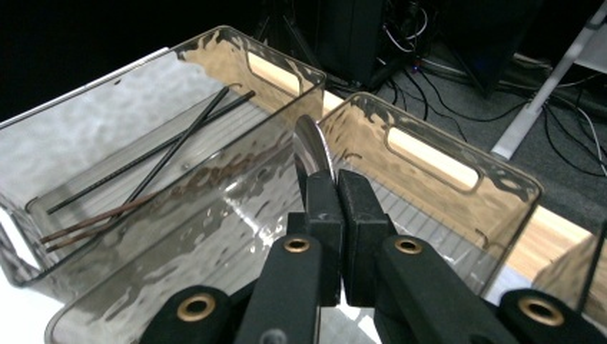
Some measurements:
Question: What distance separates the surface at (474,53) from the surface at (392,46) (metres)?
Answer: 0.3 meters

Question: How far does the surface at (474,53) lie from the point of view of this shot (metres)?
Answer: 1.3 meters

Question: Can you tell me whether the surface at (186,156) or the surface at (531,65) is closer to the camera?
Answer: The surface at (186,156)

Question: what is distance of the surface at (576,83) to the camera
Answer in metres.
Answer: 1.4 meters

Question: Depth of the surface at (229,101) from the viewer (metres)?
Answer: 0.4 meters

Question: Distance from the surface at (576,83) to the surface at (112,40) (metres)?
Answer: 1.8 meters

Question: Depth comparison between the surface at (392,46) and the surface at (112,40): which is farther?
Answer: The surface at (392,46)

